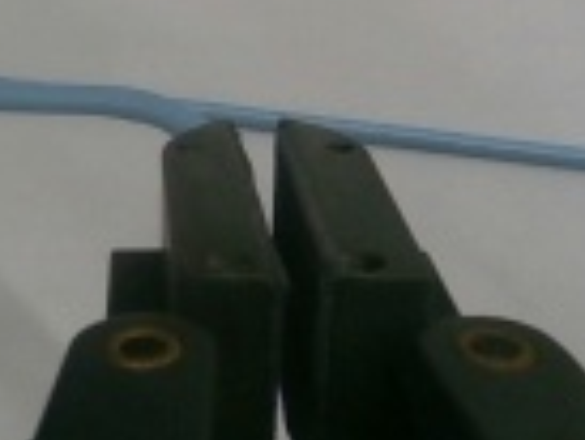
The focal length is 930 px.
d(the surface at (x=467, y=288), the surface at (x=412, y=301)) = 0.134 meters
nearer item, the surface at (x=318, y=61) vs the surface at (x=198, y=262) = the surface at (x=198, y=262)
the surface at (x=198, y=32) camera depth = 0.221 meters
